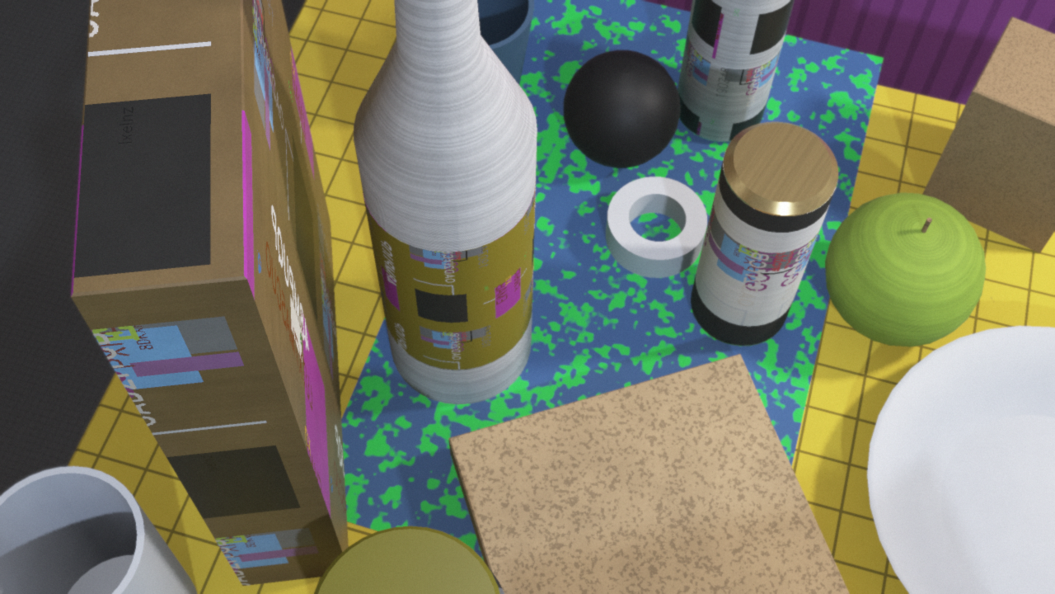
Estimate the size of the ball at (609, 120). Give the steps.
Real size: about 6.5 cm
Edge pixels: (580, 150), (664, 67)
Size in the image = sqrt((664 - 580)^2 + (150 - 67)^2) = 118 px
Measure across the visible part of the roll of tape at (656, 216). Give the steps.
Real size: about 5.8 cm
Edge pixels: (645, 275), (665, 178)
Size in the image = sqrt((665 - 645)^2 + (275 - 178)^2) = 99 px
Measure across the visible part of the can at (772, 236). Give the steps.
Real size: about 5.1 cm
Edge pixels: (708, 221), (813, 247)
Size in the image = sqrt((813 - 708)^2 + (247 - 221)^2) = 108 px
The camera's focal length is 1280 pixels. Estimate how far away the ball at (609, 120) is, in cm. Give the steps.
Distance from the camera = focal length * real size / size in the image = 1280 * 6.5 / 118 = 70.5 cm
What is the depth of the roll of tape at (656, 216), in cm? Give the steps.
Distance from the camera = focal length * real size / size in the image = 1280 * 5.8 / 99 = 75.0 cm
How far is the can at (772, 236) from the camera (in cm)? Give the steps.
Distance from the camera = focal length * real size / size in the image = 1280 * 5.1 / 108 = 60.4 cm
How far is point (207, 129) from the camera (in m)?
0.410
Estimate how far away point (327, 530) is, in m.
0.571
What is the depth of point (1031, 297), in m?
0.708
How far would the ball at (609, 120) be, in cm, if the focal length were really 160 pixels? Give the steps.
Distance from the camera = focal length * real size / size in the image = 160 * 6.5 / 118 = 8.8 cm
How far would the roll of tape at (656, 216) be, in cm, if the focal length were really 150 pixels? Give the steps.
Distance from the camera = focal length * real size / size in the image = 150 * 5.8 / 99 = 8.8 cm
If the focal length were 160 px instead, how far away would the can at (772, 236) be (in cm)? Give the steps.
Distance from the camera = focal length * real size / size in the image = 160 * 5.1 / 108 = 7.6 cm
